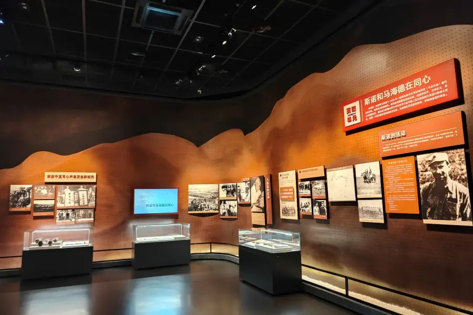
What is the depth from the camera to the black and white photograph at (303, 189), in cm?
620.7
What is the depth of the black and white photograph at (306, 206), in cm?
616.8
